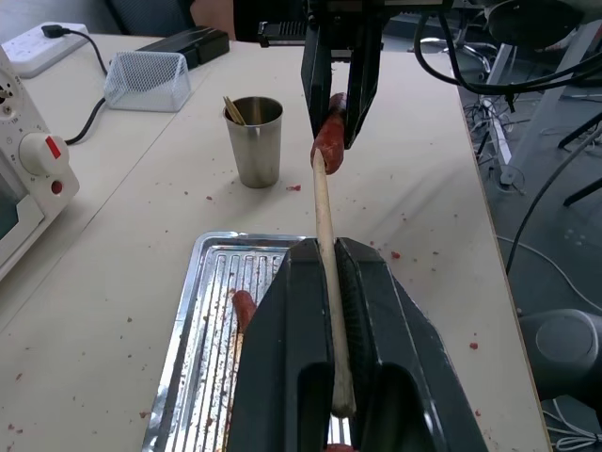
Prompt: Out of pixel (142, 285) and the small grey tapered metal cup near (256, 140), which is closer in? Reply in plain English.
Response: Checking pixel (142, 285) against the small grey tapered metal cup near (256, 140), the one with less depth is pixel (142, 285).

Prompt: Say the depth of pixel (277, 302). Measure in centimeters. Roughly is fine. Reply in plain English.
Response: The range from the camera to pixel (277, 302) is 7 cm.

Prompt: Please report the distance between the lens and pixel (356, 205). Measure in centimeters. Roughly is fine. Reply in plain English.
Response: Pixel (356, 205) sits 38 cm from the camera.

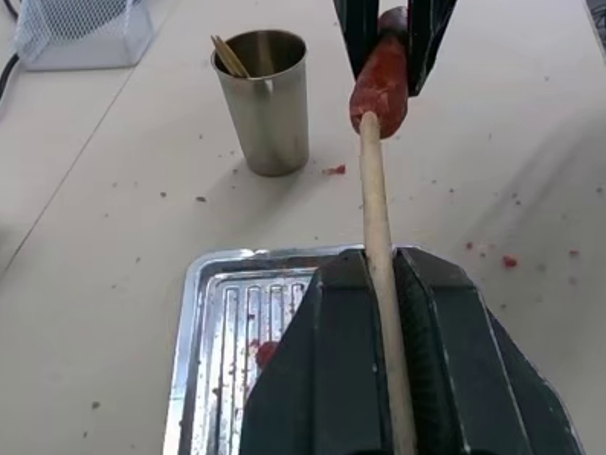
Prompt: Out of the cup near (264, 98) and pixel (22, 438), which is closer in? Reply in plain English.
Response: Checking the cup near (264, 98) against pixel (22, 438), the one with less depth is pixel (22, 438).

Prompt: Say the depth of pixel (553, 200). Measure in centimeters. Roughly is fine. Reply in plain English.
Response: The range from the camera to pixel (553, 200) is 36 cm.

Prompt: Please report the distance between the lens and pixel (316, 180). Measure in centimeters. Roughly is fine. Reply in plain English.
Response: Pixel (316, 180) sits 40 cm from the camera.

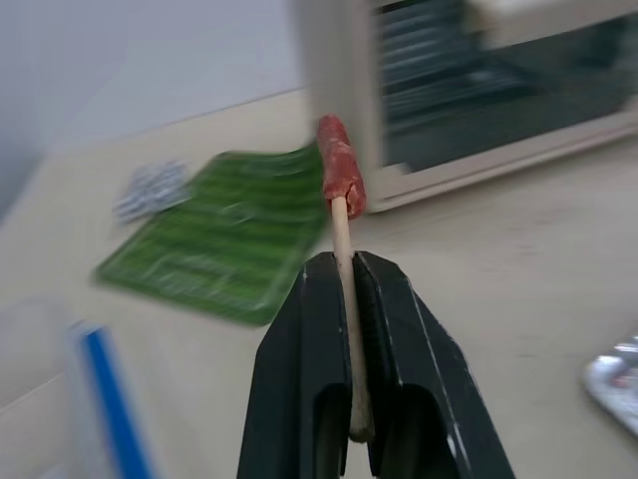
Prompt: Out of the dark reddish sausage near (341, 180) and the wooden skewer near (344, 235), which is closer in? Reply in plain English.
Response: Checking the dark reddish sausage near (341, 180) against the wooden skewer near (344, 235), the one with less depth is the wooden skewer.

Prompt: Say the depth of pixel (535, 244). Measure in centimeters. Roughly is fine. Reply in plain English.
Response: The range from the camera to pixel (535, 244) is 30 cm.

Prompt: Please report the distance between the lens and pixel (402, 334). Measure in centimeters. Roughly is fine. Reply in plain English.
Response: Pixel (402, 334) sits 6 cm from the camera.

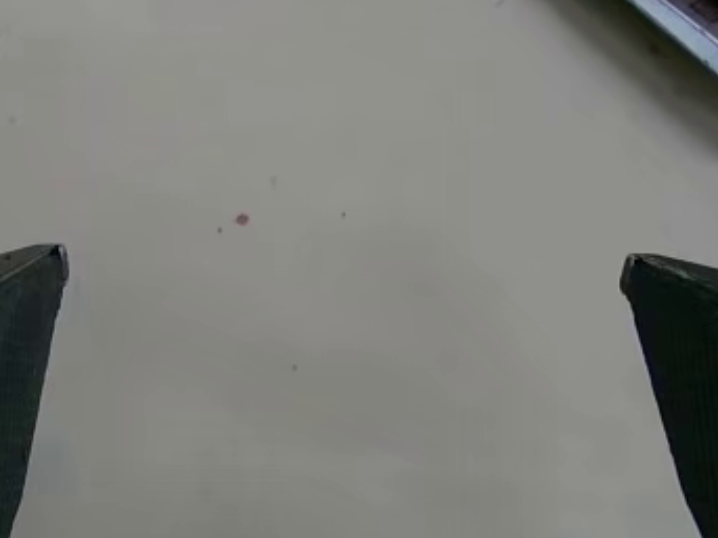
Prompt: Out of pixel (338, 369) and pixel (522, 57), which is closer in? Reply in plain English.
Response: Checking pixel (338, 369) against pixel (522, 57), the one with less depth is pixel (338, 369).

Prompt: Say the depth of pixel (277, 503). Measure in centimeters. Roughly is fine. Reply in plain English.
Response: The range from the camera to pixel (277, 503) is 12 cm.

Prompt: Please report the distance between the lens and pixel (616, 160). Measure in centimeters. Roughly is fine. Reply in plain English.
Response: Pixel (616, 160) sits 16 cm from the camera.

